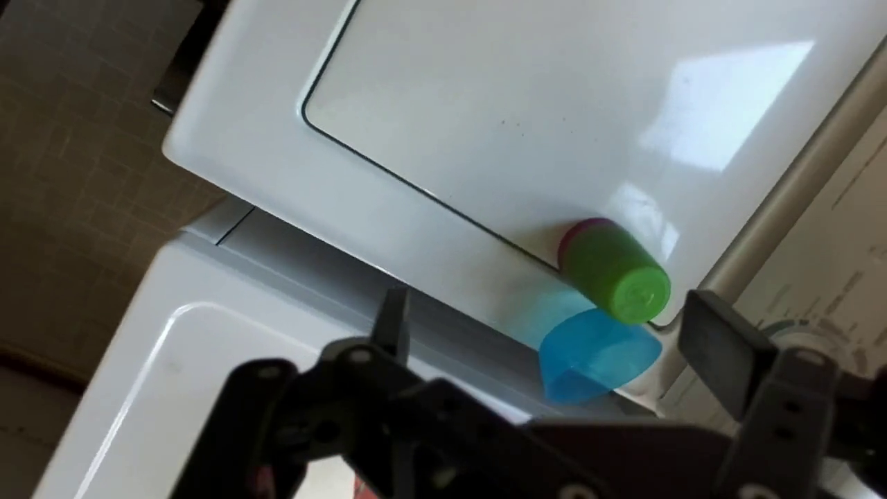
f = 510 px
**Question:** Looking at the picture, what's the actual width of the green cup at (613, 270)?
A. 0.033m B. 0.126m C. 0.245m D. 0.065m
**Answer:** D

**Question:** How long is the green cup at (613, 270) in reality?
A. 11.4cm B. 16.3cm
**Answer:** A

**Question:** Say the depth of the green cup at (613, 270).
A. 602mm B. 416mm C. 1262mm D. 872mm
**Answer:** B

